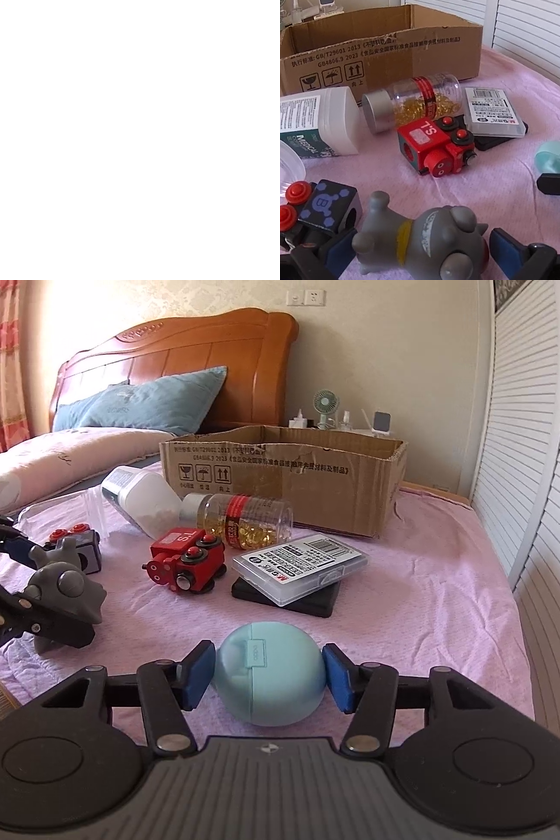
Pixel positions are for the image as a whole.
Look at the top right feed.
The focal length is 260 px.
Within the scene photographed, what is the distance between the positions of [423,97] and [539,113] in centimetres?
15.1

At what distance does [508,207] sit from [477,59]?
8.25 inches

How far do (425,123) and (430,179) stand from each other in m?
0.047

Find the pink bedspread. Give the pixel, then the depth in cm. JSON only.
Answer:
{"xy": [497, 187], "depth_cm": 19.5}

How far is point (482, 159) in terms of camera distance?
0.222 metres

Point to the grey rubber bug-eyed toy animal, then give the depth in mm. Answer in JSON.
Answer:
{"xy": [428, 242], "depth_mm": 110}

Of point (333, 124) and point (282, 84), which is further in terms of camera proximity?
point (282, 84)

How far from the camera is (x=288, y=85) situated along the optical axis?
0.239m

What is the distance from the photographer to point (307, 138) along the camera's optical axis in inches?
7.09

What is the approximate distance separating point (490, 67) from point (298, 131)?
31.6 centimetres

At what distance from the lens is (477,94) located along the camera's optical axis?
278mm

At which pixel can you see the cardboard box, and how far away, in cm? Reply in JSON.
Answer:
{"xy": [376, 53], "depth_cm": 26.2}

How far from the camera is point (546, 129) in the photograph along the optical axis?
26.3cm

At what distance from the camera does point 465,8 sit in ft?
2.750

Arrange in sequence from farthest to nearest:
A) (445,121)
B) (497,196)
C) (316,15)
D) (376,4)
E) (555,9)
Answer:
(376,4), (316,15), (555,9), (445,121), (497,196)

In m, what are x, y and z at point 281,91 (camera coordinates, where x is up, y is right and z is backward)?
(0.055, -0.144, -0.237)

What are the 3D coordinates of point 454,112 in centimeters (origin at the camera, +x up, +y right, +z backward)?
(2.9, 3.6, -26.4)

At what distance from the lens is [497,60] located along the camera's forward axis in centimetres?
41.1

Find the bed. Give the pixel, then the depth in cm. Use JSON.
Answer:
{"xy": [548, 97], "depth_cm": 31.9}

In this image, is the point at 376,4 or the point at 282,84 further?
the point at 376,4

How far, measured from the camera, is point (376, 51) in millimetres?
261
